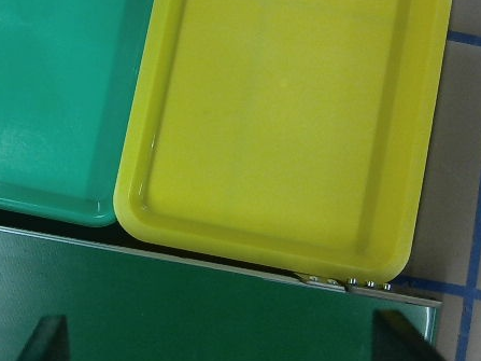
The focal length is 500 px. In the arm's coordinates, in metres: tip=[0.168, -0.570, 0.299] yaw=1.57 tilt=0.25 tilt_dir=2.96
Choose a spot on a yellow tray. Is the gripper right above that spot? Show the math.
Yellow tray: at (277, 142)
Spot straight below the gripper: (182, 254)
Gap right in the picture ≈ 0.091 m
Gap up in the picture ≈ 0.095 m
Picture right, in the arm's axes = (cos(yaw), sin(yaw)) = (cos(1.57), sin(1.57)) = (0.001, 1.000)
Picture up, in the arm's axes = (-sin(yaw), cos(yaw)) = (-1.000, 0.001)
Move = gap right · picture right + gap up · picture up = 0.091 · (0.001, 1.000) + 0.095 · (-1.000, 0.001) = (-0.095, 0.091) m
Target = tip + move = (0.168, -0.570) + (-0.095, 0.091) = (0.073, -0.479) m
Distance to move = √((-0.095)² + 0.091²) = 0.132 m
Lined up (within 0.02 m)? 0.132 ≥ 0.02, so no
